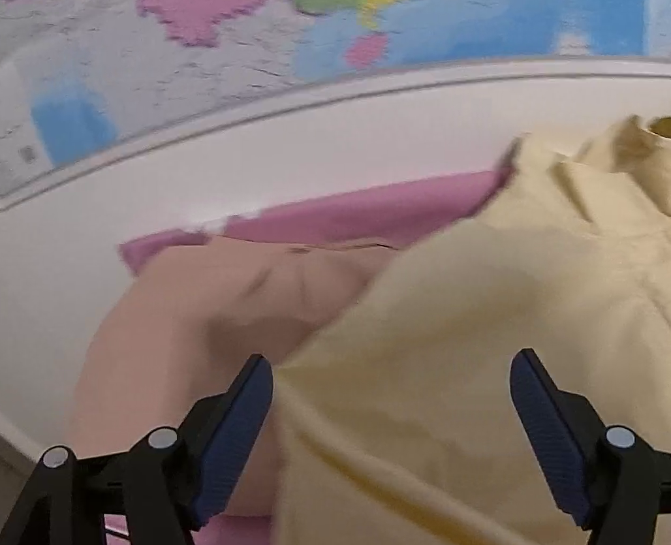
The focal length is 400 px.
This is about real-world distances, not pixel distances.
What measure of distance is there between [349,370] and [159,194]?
0.308m

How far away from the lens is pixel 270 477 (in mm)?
224

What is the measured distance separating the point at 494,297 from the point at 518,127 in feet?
0.627

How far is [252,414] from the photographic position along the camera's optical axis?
0.100m

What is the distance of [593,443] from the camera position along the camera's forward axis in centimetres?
6.4

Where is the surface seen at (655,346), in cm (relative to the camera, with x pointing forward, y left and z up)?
(20.4, -21.1, -5.3)

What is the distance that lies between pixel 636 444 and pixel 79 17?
1.534 ft

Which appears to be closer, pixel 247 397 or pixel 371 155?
pixel 247 397

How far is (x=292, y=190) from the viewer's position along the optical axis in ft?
1.287

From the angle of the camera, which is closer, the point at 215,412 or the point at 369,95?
the point at 215,412

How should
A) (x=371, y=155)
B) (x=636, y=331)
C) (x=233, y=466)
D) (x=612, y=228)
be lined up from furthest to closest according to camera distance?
(x=371, y=155)
(x=612, y=228)
(x=636, y=331)
(x=233, y=466)

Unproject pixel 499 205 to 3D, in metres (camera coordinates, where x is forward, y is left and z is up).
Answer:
(0.306, -0.134, 0.054)

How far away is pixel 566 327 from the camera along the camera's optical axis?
224 millimetres

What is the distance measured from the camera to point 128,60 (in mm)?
306

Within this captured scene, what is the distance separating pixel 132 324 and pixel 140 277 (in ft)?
0.241

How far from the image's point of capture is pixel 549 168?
1.050 ft

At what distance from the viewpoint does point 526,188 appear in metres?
0.309

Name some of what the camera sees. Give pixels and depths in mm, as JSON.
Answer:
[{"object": "white wall", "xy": [62, 276], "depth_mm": 501}, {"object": "cream garment", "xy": [617, 361], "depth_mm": 202}]
